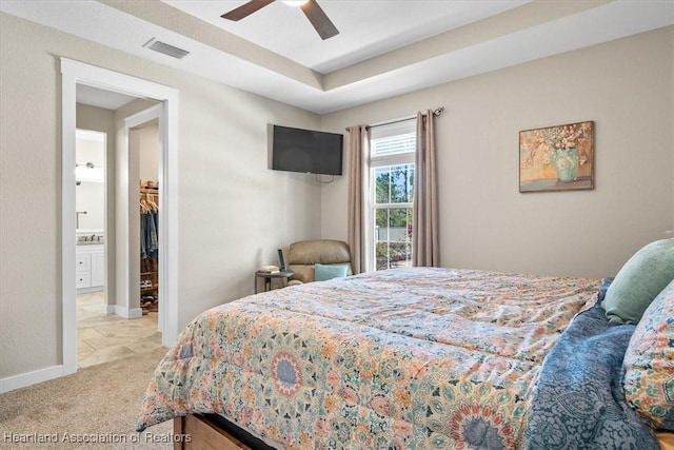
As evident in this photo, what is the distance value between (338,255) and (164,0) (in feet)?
9.92

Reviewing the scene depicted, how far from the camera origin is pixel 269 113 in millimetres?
4414

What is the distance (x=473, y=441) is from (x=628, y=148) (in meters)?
3.06

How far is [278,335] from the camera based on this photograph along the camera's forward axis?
1401 millimetres

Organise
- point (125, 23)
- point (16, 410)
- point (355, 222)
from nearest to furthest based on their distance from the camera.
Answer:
point (16, 410), point (125, 23), point (355, 222)

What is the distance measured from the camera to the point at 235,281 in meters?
4.06

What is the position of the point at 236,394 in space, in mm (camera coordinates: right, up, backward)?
(-397, -669, -1450)

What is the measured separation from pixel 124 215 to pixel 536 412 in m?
5.04

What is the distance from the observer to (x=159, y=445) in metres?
1.97

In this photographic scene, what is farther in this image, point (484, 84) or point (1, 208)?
point (484, 84)

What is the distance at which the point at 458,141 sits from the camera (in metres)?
3.83

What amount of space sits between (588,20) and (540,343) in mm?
2693

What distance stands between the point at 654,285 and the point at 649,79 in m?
2.41

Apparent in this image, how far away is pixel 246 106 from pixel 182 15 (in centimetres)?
130

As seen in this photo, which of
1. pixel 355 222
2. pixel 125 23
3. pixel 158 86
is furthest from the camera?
pixel 355 222

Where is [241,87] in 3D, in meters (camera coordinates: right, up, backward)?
(-1.05, 1.51, -4.06)

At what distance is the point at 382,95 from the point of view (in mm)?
4320

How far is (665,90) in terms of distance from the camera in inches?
110

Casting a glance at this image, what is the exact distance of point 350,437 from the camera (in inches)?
44.3

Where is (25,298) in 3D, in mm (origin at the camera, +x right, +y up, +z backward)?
(-2263, -536, -2674)

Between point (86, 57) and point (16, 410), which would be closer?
point (16, 410)

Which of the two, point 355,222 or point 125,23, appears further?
point 355,222

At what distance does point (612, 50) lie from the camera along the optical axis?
300 cm
